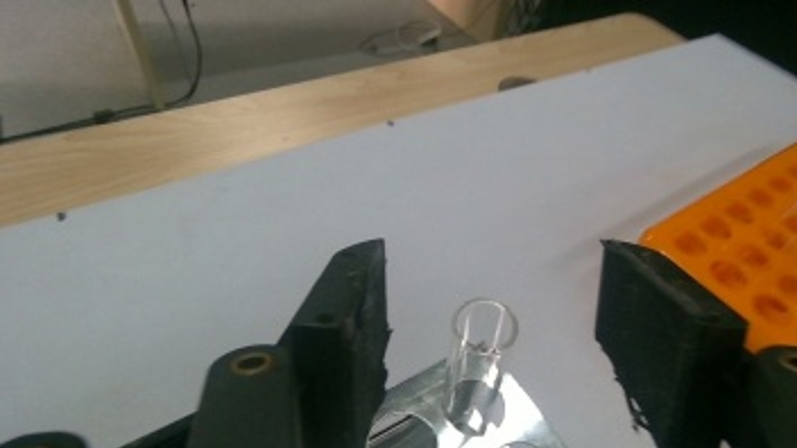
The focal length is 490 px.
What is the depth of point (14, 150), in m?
0.307
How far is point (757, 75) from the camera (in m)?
0.463
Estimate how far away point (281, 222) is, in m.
0.271
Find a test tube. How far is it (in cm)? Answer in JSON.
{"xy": [485, 322], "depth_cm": 11.3}
